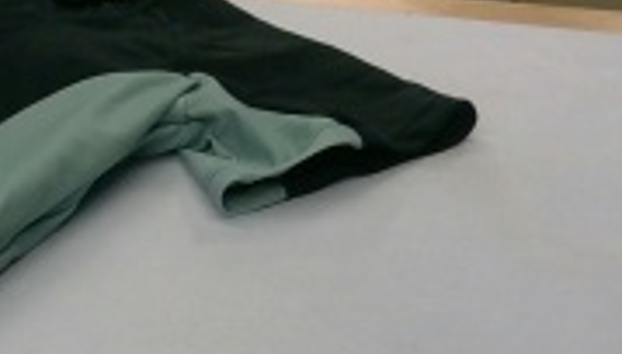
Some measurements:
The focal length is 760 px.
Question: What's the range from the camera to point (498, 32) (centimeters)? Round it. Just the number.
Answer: 42

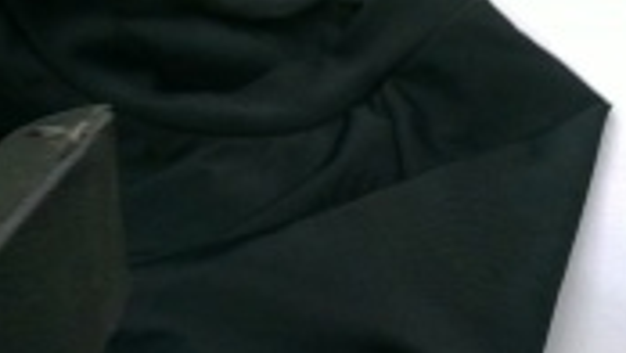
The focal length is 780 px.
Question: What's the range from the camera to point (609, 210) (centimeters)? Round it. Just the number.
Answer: 19

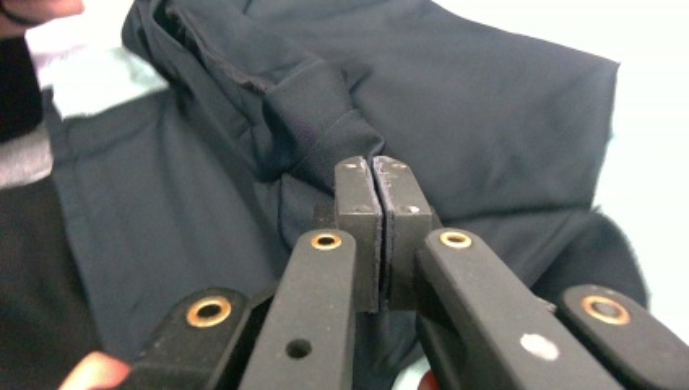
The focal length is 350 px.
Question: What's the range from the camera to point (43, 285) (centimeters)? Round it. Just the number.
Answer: 25

